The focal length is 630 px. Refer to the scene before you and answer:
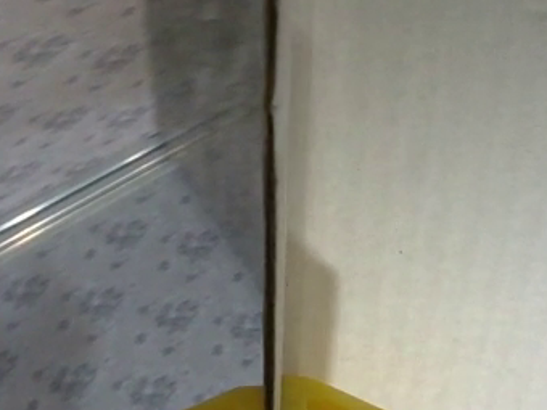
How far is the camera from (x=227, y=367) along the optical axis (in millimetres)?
707

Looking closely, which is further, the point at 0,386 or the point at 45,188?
the point at 45,188

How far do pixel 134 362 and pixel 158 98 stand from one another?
290 millimetres

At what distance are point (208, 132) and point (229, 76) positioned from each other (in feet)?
0.418

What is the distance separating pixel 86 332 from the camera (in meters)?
0.701

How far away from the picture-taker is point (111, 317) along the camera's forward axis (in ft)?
2.333

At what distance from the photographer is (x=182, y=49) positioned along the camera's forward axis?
51.7cm

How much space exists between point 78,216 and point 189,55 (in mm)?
319

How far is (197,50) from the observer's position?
48.9cm

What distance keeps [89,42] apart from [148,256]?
284 mm

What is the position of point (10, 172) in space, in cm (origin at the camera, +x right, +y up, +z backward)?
(-27.3, 3.4, -64.5)

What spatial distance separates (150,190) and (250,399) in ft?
2.321

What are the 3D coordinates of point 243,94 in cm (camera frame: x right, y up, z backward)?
(-2.2, 8.1, -45.4)

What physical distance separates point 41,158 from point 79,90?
4.02 inches

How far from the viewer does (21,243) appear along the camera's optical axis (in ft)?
2.377

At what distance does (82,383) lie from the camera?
68.2 cm

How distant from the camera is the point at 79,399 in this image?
67.5 cm

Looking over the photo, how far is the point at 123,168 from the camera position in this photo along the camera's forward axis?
76.1cm

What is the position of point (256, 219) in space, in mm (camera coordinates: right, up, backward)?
(-16, -13, -592)
